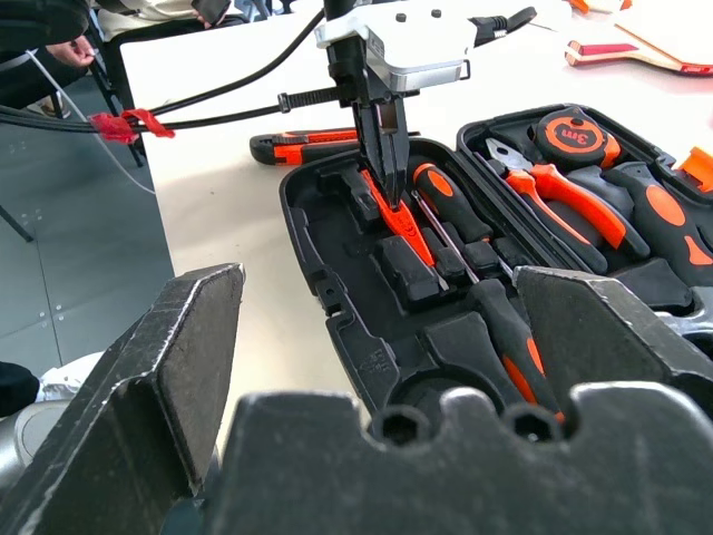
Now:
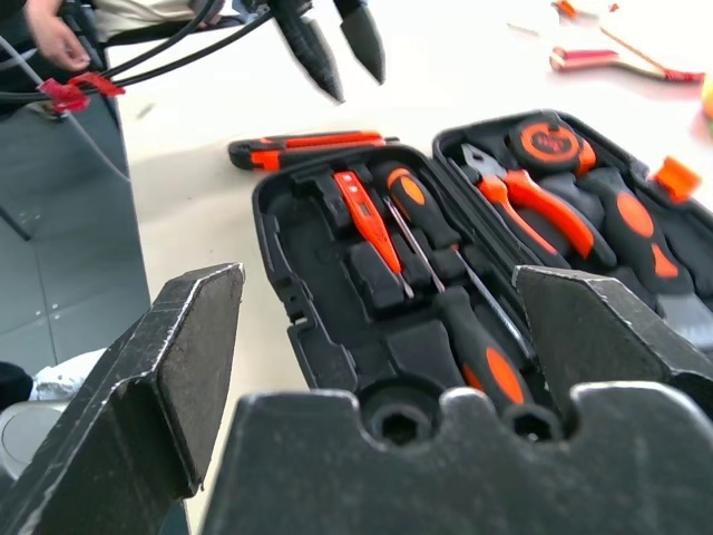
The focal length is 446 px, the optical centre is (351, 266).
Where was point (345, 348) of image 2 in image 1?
[384, 340]
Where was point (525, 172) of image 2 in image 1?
[551, 165]
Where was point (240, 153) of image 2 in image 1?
[261, 147]
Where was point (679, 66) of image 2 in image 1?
[694, 59]
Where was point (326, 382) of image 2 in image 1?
[368, 374]
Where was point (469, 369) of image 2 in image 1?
[510, 360]
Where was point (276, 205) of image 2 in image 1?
[303, 199]
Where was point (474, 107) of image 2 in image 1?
[494, 101]
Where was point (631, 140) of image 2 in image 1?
[653, 133]
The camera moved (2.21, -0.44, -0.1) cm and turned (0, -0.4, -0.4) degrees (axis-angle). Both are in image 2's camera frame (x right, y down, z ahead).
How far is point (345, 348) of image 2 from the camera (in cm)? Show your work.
Same point in image 1: (384, 340)
Lens distortion: small
Corrected for the turn = (384, 340) rotated by (0, 0.4, 0.4) degrees = (387, 340)
Disparity in x = 387 - 345 = 42 px
Pixels from centre = 387 - 351 = 36 px
Depth = (focal length * move right - pixels from centre * move ahead) / disparity = (446 * 2.21 - 36 * (-0.1)) / 42 = (985.66 - (-3.6)) / 42 = 989.26 / 42 = 23.6 cm
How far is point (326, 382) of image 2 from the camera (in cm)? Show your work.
Same point in image 1: (368, 374)
Lens distortion: small
Corrected for the turn = (368, 374) rotated by (0, 0.4, 0.4) degrees = (370, 374)
Disparity in x = 370 - 326 = 44 px
Pixels from centre = 370 - 351 = 19 px
Depth = (focal length * move right - pixels from centre * move ahead) / disparity = (446 * 2.21 - 19 * (-0.1)) / 44 = (985.66 - (-1.9)) / 44 = 987.56 / 44 = 22.4 cm
